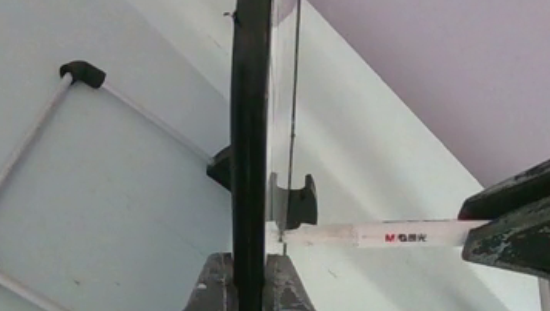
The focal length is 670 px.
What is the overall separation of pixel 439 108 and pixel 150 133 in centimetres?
47.2

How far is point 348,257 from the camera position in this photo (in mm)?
451

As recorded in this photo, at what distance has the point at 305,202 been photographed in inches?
16.04

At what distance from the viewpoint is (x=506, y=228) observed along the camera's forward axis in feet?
0.782

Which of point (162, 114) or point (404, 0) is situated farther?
point (404, 0)

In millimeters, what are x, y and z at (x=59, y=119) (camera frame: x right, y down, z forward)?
(-109, -18, 333)

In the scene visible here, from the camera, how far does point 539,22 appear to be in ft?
2.325

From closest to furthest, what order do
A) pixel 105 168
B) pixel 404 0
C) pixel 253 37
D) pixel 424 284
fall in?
pixel 253 37 → pixel 105 168 → pixel 424 284 → pixel 404 0

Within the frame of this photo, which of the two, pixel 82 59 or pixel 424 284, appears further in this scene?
pixel 424 284

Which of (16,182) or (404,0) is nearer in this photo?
(16,182)

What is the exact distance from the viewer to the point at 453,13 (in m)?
0.727

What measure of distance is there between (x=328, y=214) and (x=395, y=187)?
13.4 centimetres

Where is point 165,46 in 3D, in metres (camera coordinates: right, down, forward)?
(-0.074, -0.073, 0.451)

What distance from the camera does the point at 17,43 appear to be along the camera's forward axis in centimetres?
34.7

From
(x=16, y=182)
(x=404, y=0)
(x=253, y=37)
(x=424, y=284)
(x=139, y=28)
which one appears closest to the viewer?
(x=253, y=37)

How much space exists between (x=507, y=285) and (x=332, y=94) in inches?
9.74

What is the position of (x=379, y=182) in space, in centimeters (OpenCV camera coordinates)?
(8.8, 2.3, 56.3)

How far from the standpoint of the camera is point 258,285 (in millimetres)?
114

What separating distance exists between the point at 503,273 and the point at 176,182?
1.312 feet

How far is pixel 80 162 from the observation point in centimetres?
32.4

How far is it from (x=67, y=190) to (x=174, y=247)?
0.062 metres

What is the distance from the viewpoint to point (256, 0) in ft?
0.324

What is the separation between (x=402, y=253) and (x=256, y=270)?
418 millimetres
